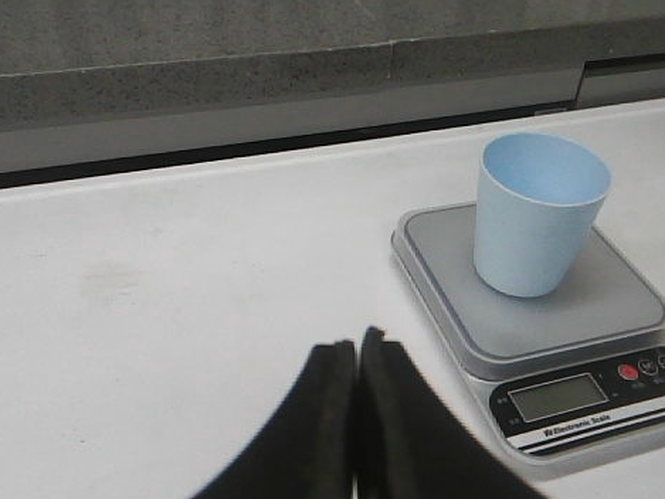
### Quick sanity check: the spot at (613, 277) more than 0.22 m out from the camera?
Yes.

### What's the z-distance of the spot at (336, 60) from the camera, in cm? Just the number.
57.1

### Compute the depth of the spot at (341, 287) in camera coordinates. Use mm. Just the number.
492

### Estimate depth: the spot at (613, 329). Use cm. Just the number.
42.1

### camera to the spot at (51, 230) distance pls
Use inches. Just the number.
20.7

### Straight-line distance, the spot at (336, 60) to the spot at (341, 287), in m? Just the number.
0.200

